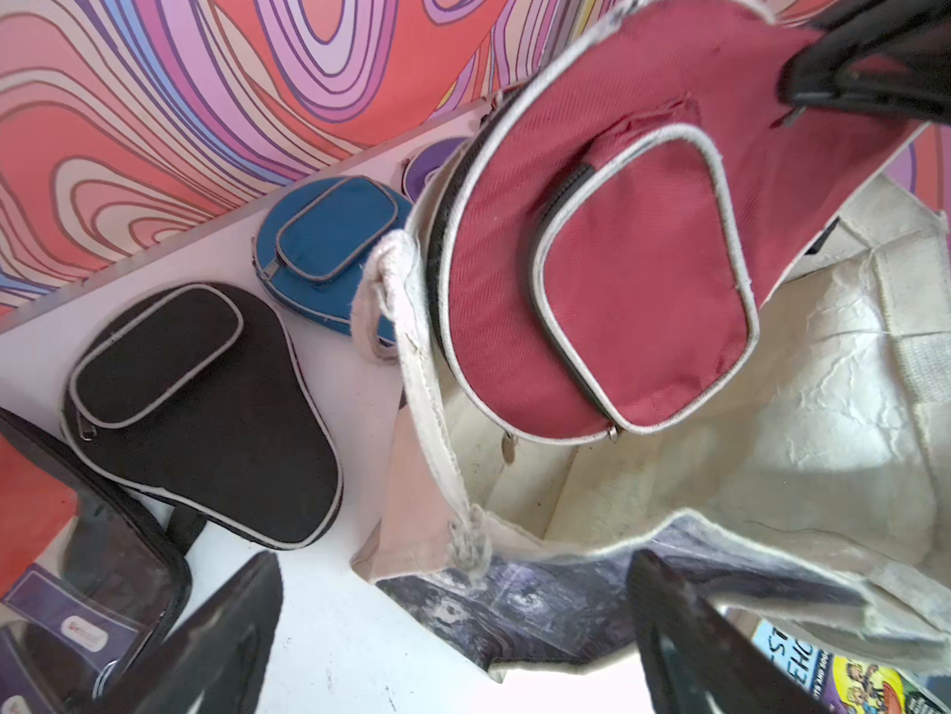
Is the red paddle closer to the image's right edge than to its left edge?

no

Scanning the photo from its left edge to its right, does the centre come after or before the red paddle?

after

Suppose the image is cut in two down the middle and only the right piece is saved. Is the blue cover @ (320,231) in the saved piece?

no

